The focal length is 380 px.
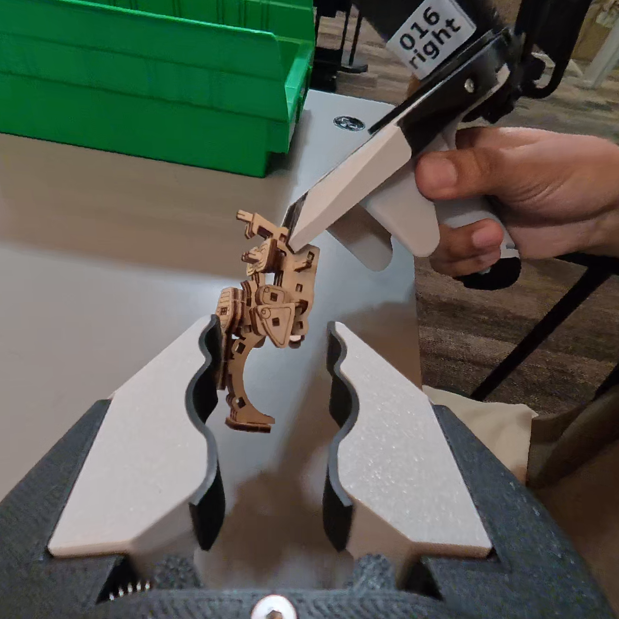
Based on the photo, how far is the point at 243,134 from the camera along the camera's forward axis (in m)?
0.322

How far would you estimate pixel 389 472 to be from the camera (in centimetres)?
7.3

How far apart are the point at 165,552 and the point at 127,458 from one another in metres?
0.022

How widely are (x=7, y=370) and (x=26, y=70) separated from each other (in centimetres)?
24.3

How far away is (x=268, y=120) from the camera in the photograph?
31.2 cm

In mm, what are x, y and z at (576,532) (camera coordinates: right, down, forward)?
(134, 114, 190)

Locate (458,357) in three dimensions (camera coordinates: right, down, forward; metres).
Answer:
(0.459, 0.166, 1.232)

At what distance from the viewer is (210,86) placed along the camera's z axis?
0.297 m

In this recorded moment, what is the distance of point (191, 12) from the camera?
1.426 feet

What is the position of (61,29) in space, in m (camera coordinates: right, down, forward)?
(-0.171, -0.186, 0.276)

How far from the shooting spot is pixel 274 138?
0.322 m

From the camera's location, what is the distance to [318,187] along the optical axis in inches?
6.79

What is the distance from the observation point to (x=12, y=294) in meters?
0.220

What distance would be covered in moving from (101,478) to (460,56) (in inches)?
8.90

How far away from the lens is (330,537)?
7.6 cm
